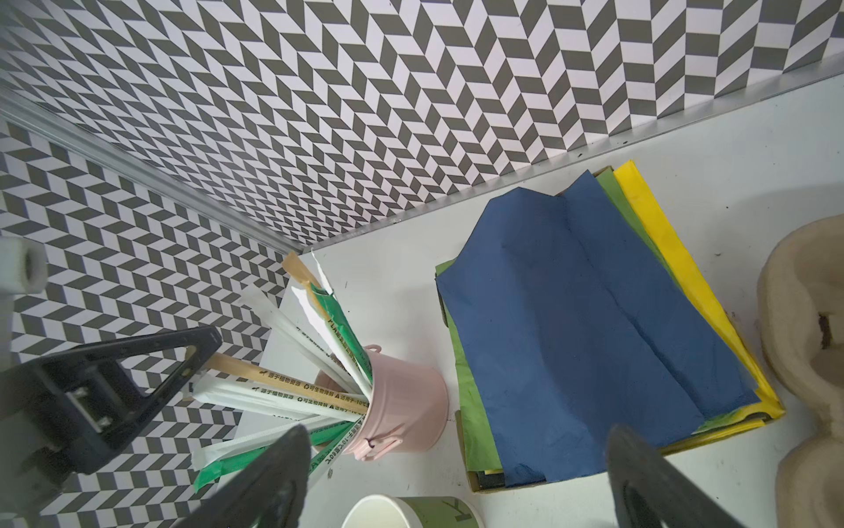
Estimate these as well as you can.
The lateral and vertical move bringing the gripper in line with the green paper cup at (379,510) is 49 millimeters to the left and 167 millimeters down.
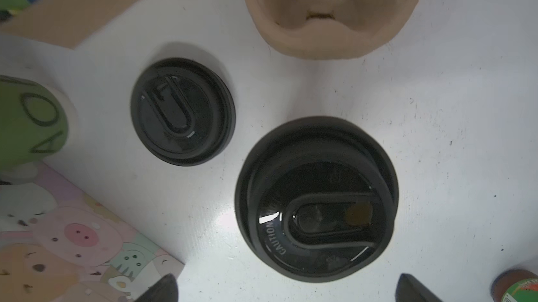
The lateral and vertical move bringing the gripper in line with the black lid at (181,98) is 79 millimeters to the left and 52 millimeters up.
